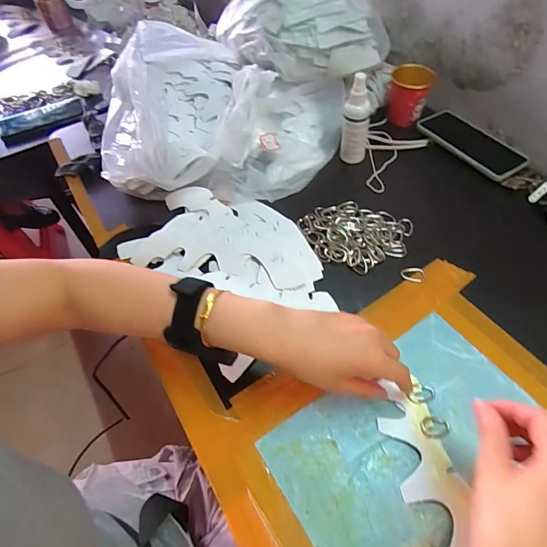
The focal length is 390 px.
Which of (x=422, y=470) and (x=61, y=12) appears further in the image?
(x=61, y=12)

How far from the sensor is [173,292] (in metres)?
0.341

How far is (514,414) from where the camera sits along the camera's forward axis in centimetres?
27.9

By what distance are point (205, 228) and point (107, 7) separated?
0.759 meters

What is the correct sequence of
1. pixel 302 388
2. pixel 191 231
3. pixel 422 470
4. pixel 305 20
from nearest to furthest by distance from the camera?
pixel 422 470 < pixel 302 388 < pixel 191 231 < pixel 305 20

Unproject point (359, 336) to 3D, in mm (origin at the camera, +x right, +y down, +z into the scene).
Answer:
(74, 54, 328)

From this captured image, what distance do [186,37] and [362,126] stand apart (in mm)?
313

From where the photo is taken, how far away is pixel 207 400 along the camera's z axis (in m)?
0.400

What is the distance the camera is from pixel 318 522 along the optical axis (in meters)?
0.334

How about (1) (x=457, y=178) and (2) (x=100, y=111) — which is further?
(2) (x=100, y=111)

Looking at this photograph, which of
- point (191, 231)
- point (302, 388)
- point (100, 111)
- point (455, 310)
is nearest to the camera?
point (302, 388)

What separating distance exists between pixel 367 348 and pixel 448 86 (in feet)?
1.684

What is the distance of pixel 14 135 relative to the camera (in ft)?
2.331

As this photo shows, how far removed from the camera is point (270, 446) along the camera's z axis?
14.62 inches

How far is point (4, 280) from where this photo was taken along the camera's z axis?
12.39 inches

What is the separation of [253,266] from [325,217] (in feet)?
0.421

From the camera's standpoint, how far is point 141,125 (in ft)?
1.767

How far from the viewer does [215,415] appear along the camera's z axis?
39.3cm

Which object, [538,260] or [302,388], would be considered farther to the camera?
[538,260]

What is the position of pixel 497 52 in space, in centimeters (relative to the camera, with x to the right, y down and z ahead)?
(31.6, -31.2, 54.5)

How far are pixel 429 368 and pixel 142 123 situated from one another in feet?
1.586

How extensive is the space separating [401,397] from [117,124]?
0.558m

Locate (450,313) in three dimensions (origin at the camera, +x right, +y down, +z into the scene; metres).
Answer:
(0.205, 0.046, 0.447)
